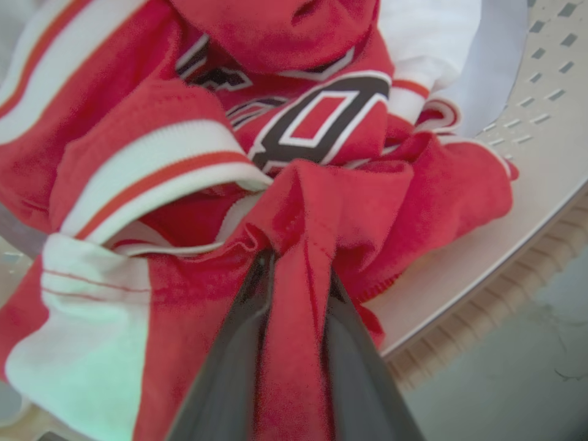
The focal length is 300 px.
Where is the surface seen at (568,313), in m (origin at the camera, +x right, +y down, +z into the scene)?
(0.254, 0.086, 0.271)

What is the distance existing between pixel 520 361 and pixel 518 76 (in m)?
0.26

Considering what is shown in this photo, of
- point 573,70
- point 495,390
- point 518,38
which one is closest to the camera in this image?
point 573,70

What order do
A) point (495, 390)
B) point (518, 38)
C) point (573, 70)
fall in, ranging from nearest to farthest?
1. point (573, 70)
2. point (518, 38)
3. point (495, 390)

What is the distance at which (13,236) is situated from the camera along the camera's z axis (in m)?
0.14

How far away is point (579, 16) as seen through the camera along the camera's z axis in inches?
4.90

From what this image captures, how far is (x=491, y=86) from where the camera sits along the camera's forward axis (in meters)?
0.17

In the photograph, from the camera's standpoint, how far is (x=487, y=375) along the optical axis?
274mm

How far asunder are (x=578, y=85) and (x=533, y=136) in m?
0.03

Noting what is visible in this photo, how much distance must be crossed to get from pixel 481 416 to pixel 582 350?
116mm

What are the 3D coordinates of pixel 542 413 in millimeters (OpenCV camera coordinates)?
(249, 193, 285)

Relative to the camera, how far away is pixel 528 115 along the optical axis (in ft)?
0.46

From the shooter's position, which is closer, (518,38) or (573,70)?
(573,70)

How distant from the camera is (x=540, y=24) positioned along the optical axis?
0.14 m

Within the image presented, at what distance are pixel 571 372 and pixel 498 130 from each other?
0.29 metres

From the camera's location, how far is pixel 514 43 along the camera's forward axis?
0.16m

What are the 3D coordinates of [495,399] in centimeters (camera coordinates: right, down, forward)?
(19.6, 17.4, 28.1)

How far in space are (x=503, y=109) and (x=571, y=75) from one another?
0.03 m

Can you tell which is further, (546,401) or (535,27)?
(546,401)

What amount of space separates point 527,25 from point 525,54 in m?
0.01

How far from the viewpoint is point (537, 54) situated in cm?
14.5

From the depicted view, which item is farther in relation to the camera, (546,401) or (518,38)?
(546,401)

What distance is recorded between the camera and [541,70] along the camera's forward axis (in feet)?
0.47
